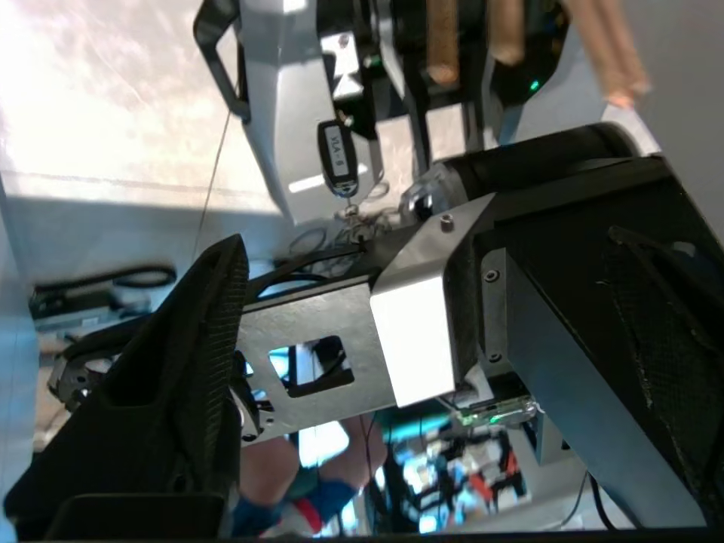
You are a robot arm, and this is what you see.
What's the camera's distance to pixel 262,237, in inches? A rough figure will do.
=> ~52 in
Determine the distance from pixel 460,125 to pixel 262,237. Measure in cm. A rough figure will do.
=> ~71 cm
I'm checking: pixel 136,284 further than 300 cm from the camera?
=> no
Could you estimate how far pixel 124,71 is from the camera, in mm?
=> ~822 mm
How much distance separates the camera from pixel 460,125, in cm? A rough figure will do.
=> ~76 cm
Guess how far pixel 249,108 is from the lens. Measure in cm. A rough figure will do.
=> ~66 cm
